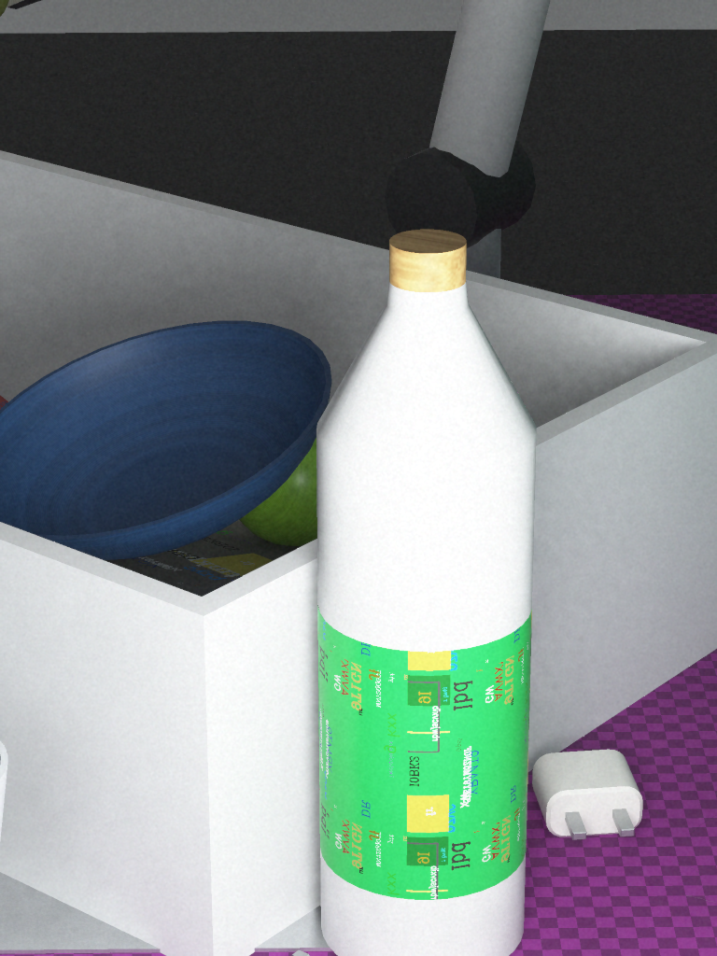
the plug width across:
0.05 meters
lens-to-plug distance:
1.23 meters
